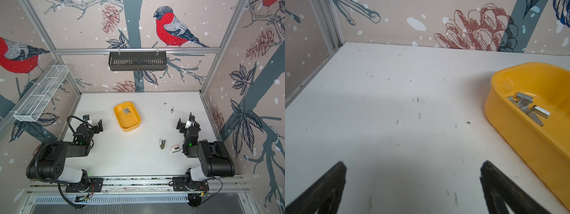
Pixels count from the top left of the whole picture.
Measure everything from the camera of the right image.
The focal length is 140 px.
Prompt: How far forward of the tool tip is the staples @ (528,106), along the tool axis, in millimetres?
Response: That'd be 155 millimetres.

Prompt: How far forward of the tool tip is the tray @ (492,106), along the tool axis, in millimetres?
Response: That'd be 115 millimetres.

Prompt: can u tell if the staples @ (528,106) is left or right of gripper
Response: Looks like right.

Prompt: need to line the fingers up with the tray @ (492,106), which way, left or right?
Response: Confirmed: right.

